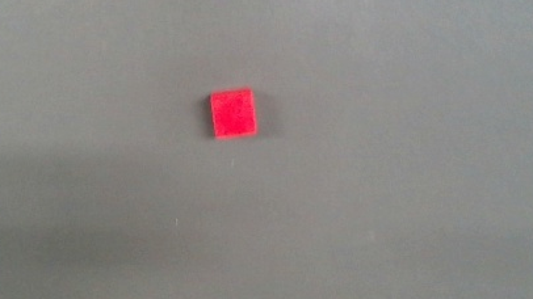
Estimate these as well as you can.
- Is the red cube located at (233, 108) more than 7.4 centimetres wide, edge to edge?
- no
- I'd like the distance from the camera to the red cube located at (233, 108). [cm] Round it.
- ~44 centimetres
